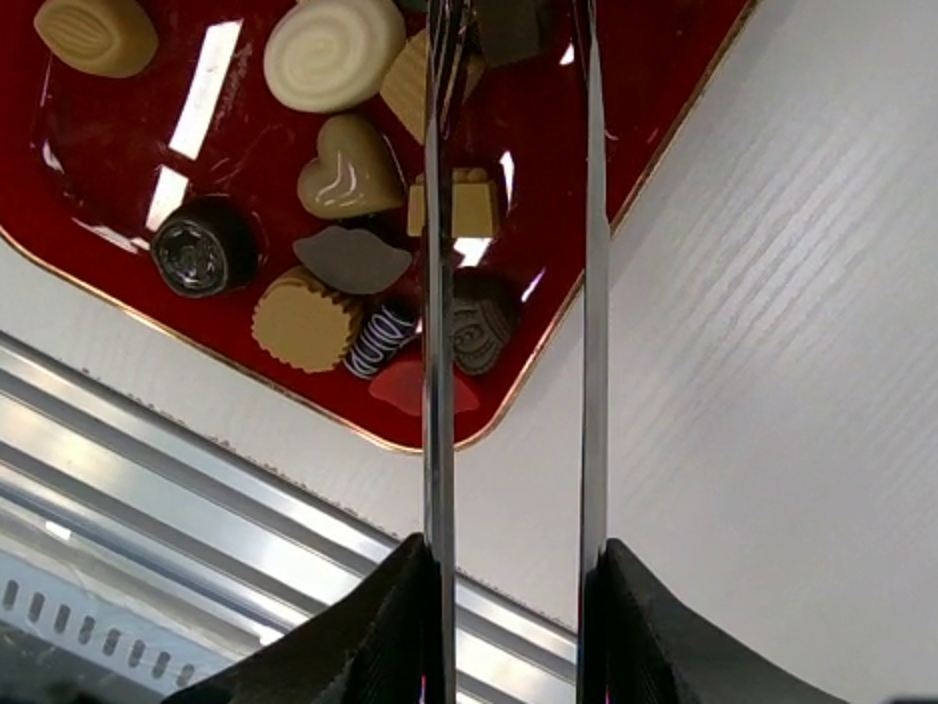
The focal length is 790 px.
- To hold on to the red tray at pixel column 67, row 157 for as long as possible while panning, which way should the camera go, left or right?
= left
- Would the red tray at pixel column 67, row 157 be right of centre in a horizontally flipped copy of this image?
= yes
